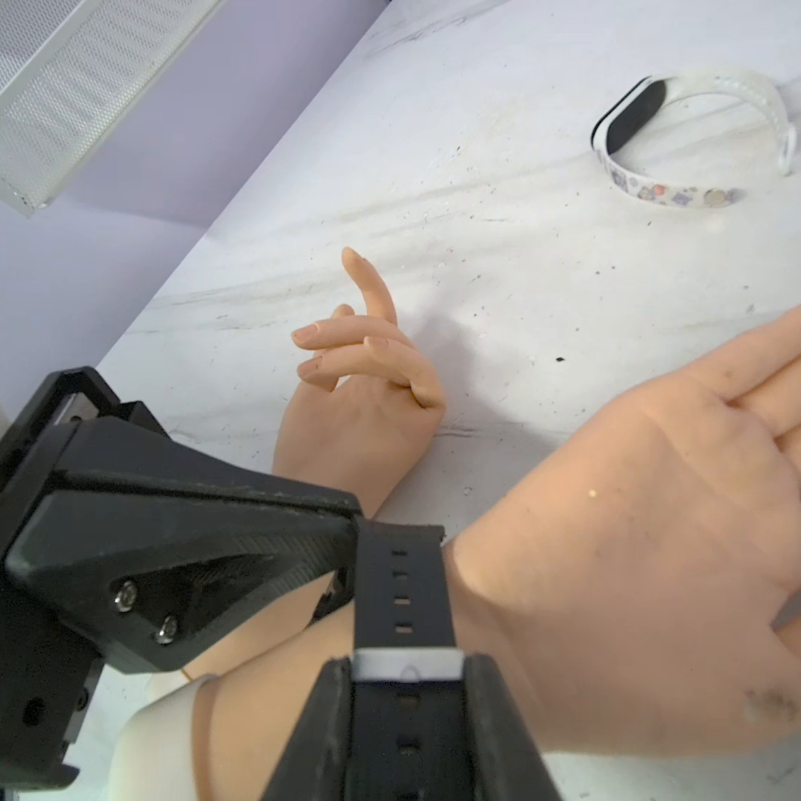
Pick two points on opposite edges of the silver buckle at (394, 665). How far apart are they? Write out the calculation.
Real size ≈ 2.0 cm
Edge pixels: (352, 666), (463, 664)
Apparent size = √((463 - 352)² + (666 - 664)²) = 111 px
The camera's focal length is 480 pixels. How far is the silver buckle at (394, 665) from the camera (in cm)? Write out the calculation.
Distance = focal length × real size / apparent size = 480 × 2.0 / 111 = 8.6 cm
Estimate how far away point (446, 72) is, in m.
0.42
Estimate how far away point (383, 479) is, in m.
0.23
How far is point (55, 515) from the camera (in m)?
0.12
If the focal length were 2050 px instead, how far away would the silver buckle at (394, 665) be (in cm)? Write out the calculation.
Distance = focal length × real size / apparent size = 2050 × 2.0 / 111 = 36.9 cm
